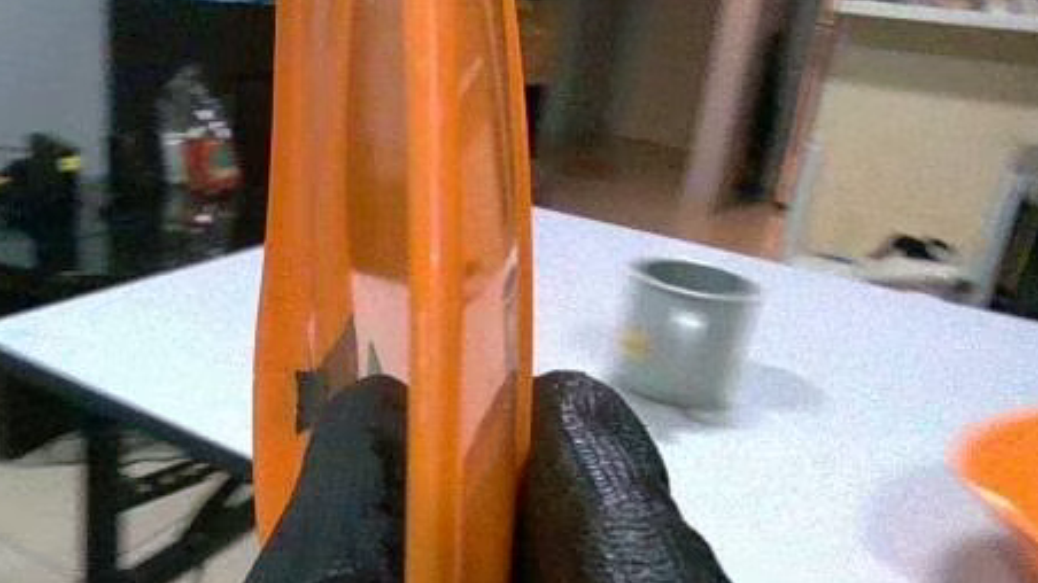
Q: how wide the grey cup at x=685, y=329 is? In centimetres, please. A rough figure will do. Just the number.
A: 8
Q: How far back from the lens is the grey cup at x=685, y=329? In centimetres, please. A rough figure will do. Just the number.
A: 55
